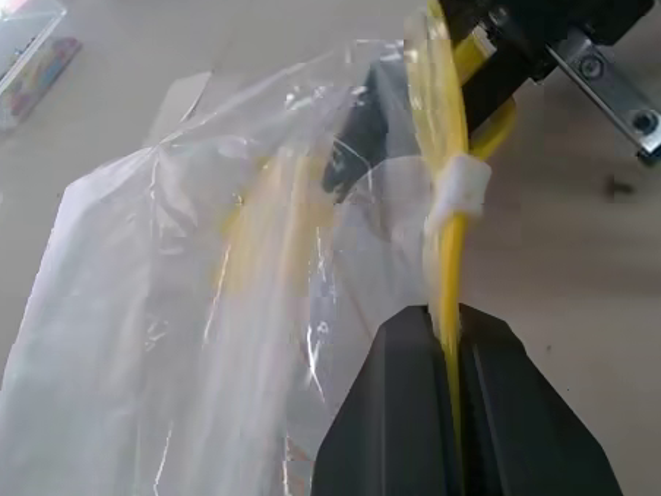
Q1. Give an estimate of the distance between the surface at (473, 318) and the surface at (62, 423).
A1. 18.7 centimetres.

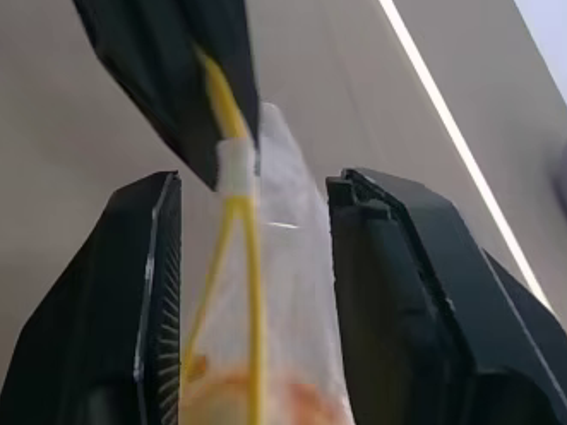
Q2. Give an estimate of the distance between the surface at (519, 172) and the surface at (537, 139).
A2. 8.0 centimetres.

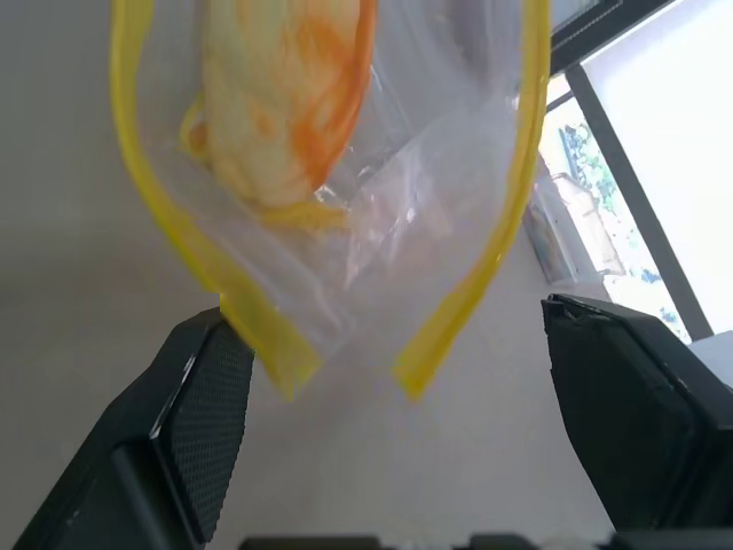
Q3. Give an estimate of the distance between the surface at (307, 205) and the surface at (229, 407).
A3. 7.7 centimetres.

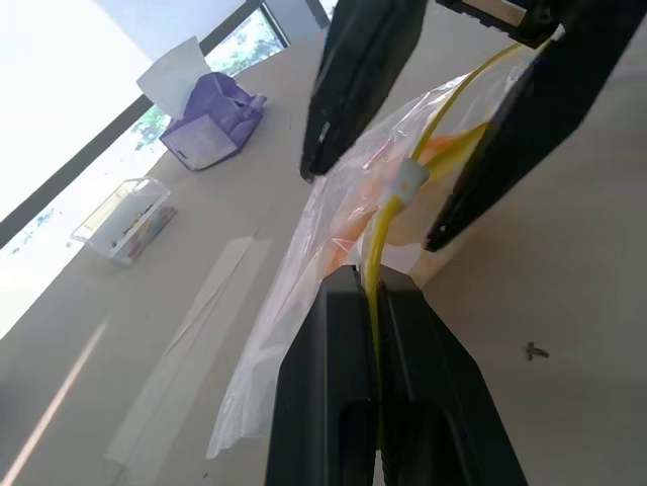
Q4. Give an estimate of the distance between the surface at (225, 312) and the surface at (151, 124).
A4. 74.1 centimetres.

